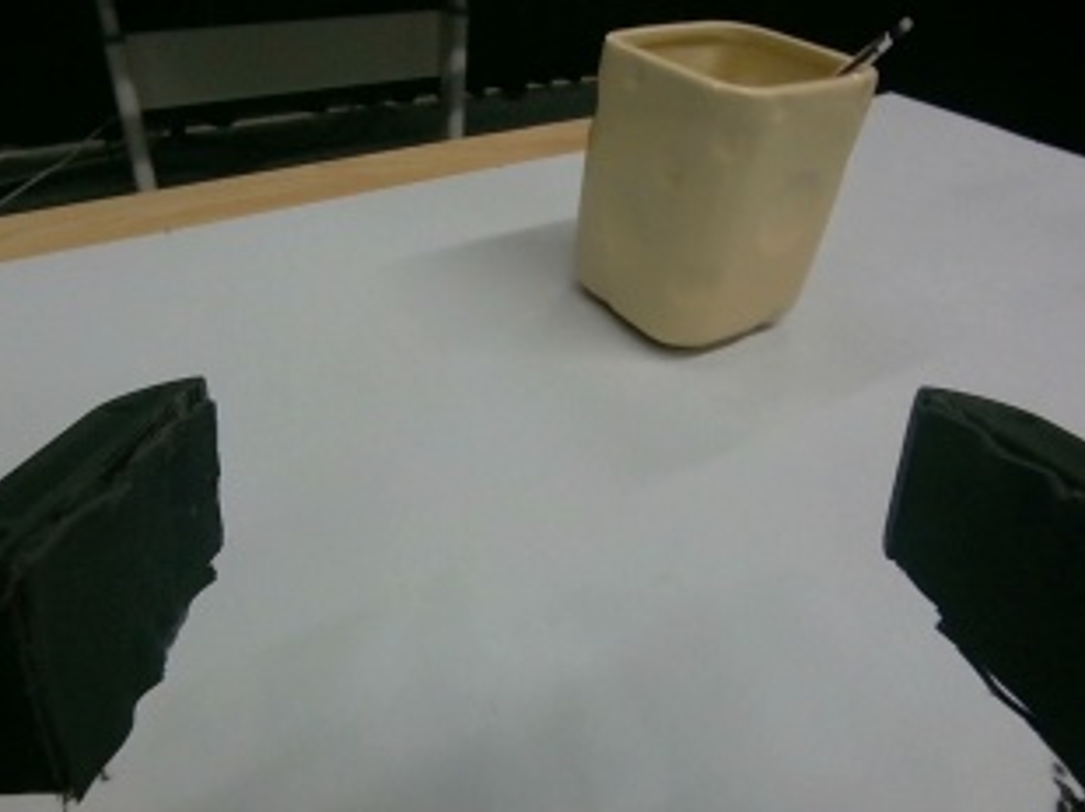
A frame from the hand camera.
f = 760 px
the cup span = 0.142 metres.
the cup real width = 0.098 metres.
sensor-to-cup distance = 0.268 metres.
